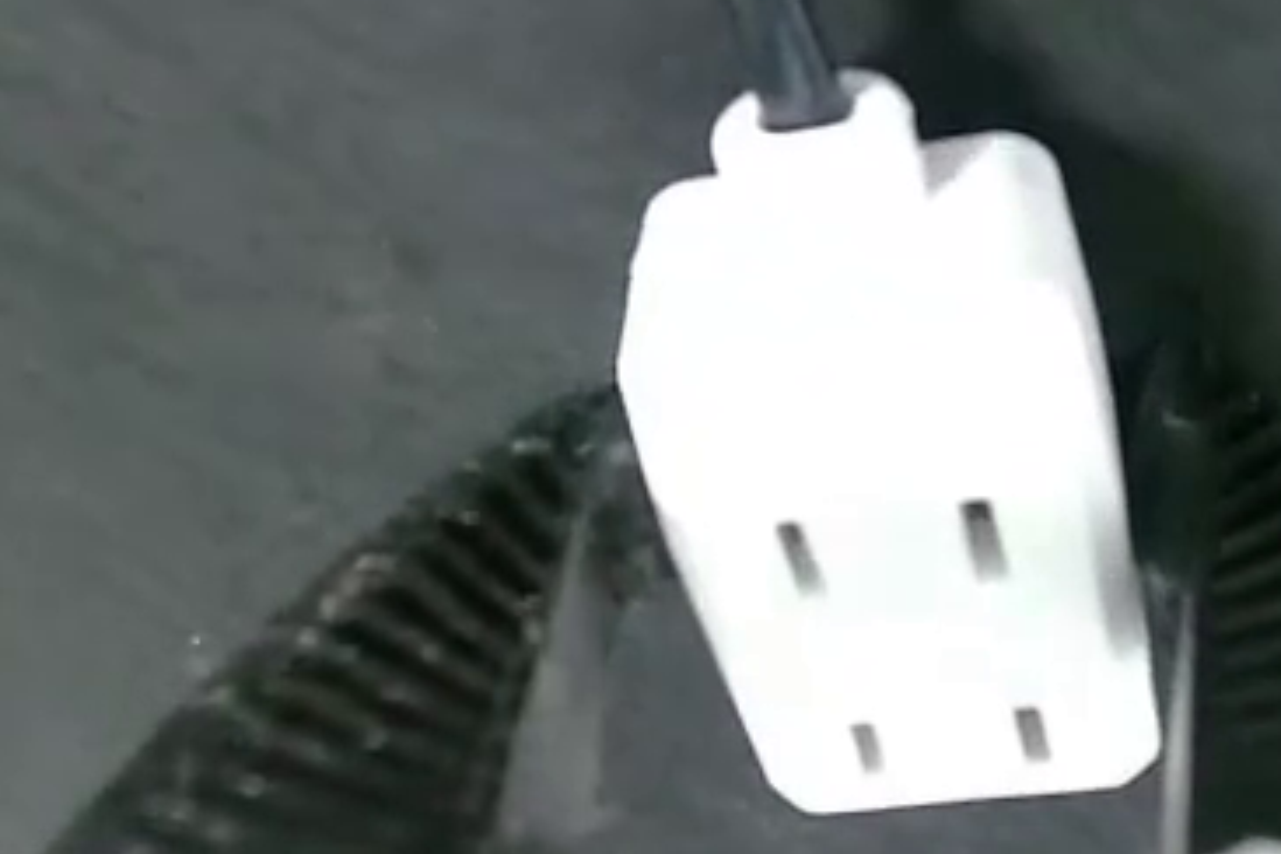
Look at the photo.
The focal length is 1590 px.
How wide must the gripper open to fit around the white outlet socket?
33 mm

